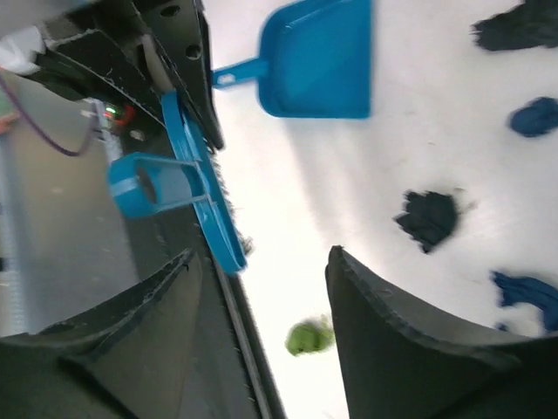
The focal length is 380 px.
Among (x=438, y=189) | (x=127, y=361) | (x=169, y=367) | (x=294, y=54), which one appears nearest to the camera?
(x=127, y=361)

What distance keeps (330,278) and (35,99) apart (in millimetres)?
761

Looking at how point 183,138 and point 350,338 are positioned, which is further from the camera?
point 183,138

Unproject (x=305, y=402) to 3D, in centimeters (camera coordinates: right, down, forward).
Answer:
(2.5, 18.7, 36.0)

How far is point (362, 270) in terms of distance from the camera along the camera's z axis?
116 mm

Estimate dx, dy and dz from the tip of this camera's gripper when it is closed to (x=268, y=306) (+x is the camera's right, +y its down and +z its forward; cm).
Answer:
(-0.4, 8.3, 24.0)

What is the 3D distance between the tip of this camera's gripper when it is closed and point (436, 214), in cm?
19.1

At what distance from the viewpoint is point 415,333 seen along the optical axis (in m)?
0.071

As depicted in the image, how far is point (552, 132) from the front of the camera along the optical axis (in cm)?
27.5

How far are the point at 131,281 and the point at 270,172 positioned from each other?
0.265 m

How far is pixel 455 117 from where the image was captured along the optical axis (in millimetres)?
309

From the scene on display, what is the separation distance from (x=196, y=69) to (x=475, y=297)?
260mm

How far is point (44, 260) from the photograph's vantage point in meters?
0.637

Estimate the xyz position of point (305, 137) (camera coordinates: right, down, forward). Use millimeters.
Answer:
(26, -73, 381)

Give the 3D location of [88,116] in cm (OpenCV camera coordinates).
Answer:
(-31.0, -15.1, 59.3)

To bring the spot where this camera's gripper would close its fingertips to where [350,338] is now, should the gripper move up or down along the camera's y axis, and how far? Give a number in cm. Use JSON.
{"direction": "down", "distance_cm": 1.9}

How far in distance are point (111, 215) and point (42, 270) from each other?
0.219 m

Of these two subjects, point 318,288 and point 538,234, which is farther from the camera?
point 318,288

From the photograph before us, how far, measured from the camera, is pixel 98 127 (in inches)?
22.70

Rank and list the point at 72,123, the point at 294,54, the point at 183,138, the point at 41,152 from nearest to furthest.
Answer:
1. the point at 183,138
2. the point at 294,54
3. the point at 72,123
4. the point at 41,152

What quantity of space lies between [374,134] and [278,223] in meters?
0.129

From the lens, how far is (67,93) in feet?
1.549

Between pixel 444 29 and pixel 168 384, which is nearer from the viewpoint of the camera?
pixel 168 384

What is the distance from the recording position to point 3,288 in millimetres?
706

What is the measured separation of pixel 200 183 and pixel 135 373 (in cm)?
11.5

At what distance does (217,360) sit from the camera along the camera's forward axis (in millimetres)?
422

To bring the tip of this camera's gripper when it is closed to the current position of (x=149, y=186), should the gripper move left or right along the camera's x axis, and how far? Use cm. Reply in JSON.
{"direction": "left", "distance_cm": 3.9}
